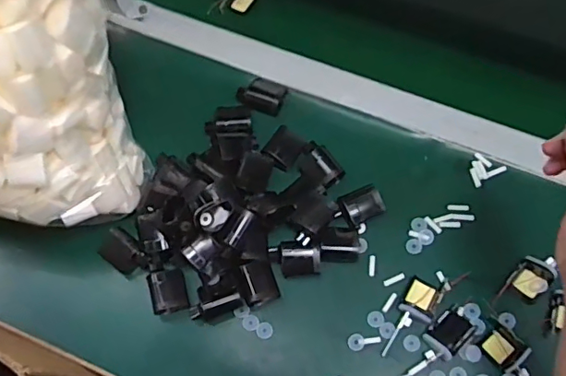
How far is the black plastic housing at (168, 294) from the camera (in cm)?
57.8
